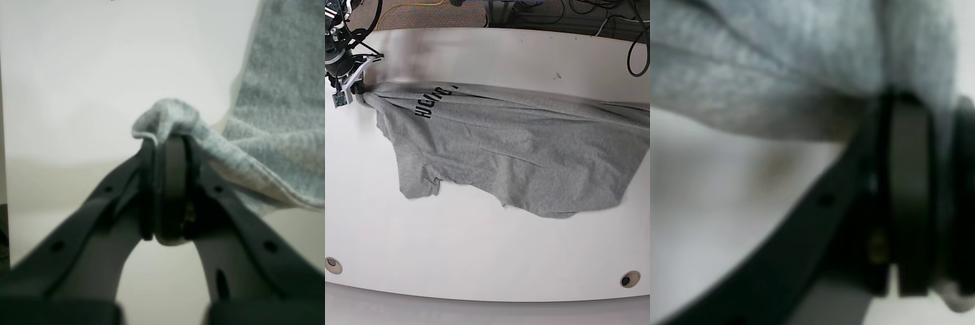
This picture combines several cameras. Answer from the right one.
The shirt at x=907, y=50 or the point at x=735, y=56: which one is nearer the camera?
the shirt at x=907, y=50
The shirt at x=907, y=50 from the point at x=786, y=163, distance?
approximately 2.6 in
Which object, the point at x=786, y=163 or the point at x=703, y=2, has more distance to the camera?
the point at x=786, y=163
